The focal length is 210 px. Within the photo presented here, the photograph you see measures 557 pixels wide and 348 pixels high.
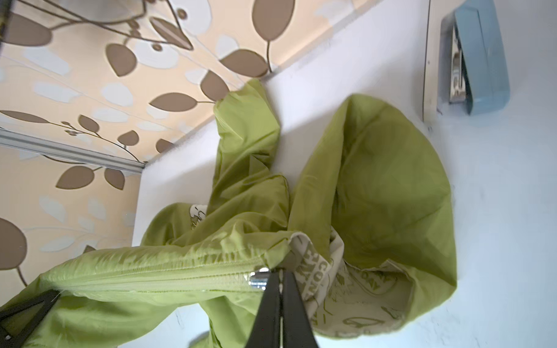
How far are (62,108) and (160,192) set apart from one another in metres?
0.30

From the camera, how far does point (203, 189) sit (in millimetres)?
508

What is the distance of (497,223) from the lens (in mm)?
190

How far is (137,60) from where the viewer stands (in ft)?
1.34

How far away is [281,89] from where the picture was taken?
40.5 centimetres

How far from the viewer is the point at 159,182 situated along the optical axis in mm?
681

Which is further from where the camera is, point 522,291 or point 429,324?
point 429,324

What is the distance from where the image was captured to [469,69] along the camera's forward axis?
19.7 cm

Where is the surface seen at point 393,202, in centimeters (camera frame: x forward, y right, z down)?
(22.6, 12.8, 3.0)

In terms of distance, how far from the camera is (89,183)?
0.71 metres

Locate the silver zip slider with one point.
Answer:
(259, 279)

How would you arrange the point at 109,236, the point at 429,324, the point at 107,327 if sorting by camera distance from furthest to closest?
1. the point at 109,236
2. the point at 107,327
3. the point at 429,324

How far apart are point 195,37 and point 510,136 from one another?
467mm

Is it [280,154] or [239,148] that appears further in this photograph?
[239,148]

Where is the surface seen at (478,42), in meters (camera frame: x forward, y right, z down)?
(0.196, 0.198, -0.122)

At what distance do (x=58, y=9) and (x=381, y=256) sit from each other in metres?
0.57

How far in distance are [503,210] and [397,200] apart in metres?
0.09

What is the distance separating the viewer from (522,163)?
0.19m
